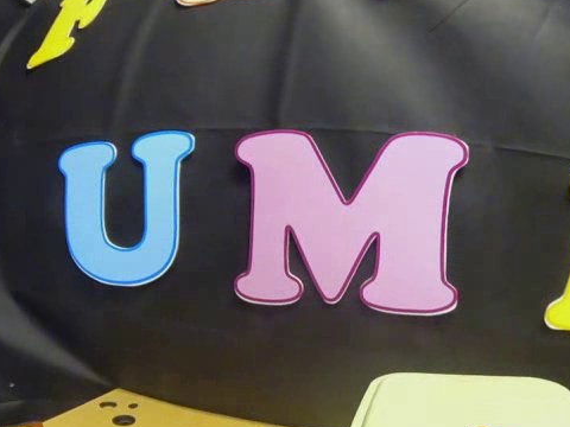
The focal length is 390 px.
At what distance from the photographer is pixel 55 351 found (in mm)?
673

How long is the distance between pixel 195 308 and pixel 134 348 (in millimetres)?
185

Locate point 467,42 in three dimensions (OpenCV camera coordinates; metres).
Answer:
(0.205, -0.254, 0.391)

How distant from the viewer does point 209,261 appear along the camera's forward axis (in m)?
0.538

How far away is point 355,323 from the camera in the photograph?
49.6 cm

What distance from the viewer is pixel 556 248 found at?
41.3 cm

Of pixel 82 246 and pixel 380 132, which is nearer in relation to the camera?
pixel 380 132

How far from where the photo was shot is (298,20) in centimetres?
42.8

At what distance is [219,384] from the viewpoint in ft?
1.893

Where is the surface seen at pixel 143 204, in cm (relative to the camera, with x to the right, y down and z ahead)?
(-22.2, -2.2, 56.5)

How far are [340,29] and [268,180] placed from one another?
0.237m

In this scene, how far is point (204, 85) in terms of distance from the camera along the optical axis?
0.487 meters

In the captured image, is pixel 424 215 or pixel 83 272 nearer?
pixel 424 215

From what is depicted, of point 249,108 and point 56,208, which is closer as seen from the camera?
point 249,108

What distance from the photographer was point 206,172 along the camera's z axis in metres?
0.513

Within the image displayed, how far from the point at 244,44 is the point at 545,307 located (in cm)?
58.6

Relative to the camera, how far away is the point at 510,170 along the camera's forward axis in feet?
1.362

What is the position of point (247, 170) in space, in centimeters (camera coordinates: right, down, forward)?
(-5.1, -6.5, 50.0)

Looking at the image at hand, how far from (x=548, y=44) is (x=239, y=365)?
27.57 inches

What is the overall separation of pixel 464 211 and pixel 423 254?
0.083 metres

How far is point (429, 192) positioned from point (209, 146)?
0.295 metres
